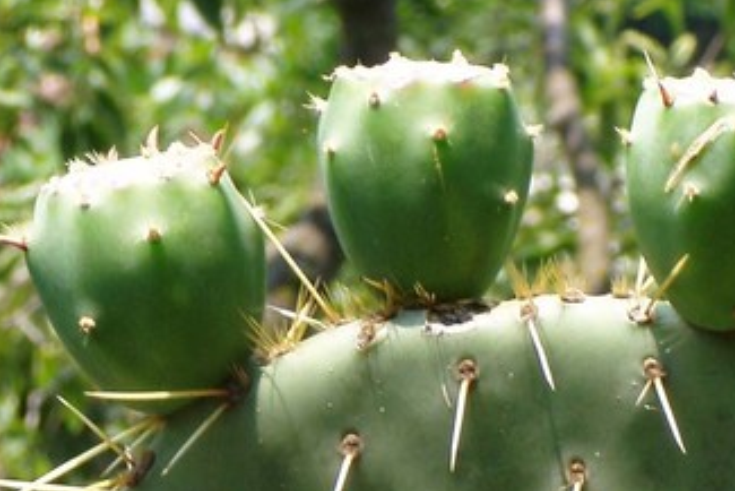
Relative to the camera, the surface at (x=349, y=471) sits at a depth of 74.8 centimeters.
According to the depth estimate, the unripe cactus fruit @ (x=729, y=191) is 72.4 centimeters from the camera.
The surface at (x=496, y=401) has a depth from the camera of 74.8 centimeters.
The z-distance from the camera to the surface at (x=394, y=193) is 74.1 centimeters.
